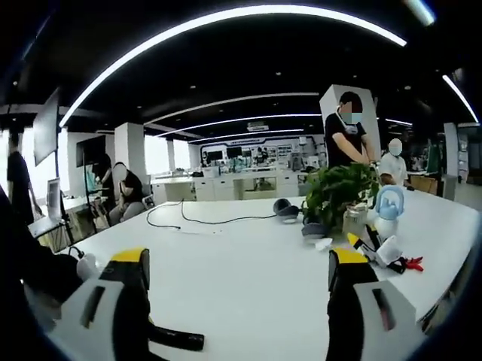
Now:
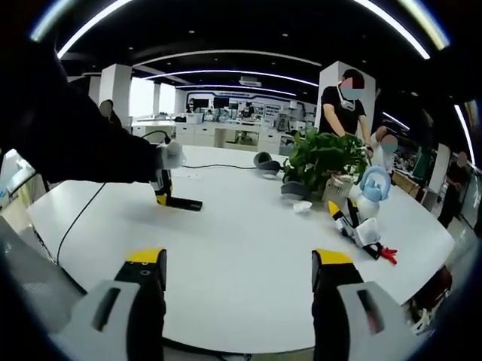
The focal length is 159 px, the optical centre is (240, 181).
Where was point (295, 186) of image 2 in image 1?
[315, 227]
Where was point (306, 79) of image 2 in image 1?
[309, 111]
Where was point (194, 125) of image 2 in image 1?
[212, 179]
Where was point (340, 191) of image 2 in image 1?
[357, 220]
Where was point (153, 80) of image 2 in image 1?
[165, 137]
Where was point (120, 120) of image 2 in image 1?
[139, 179]
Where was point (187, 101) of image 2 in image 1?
[201, 155]
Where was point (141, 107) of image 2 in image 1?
[157, 164]
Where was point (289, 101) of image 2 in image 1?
[298, 138]
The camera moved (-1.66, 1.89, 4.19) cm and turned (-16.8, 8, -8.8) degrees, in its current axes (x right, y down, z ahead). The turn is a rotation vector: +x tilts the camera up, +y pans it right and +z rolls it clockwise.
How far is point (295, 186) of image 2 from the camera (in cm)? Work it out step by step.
Same point in image 1: (315, 227)
Lens distortion: too large to triangulate
Depth ≈ 51.0 cm
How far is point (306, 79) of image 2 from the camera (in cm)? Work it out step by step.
Same point in image 1: (309, 111)
Lens distortion: too large to triangulate
Depth ≈ 316.1 cm
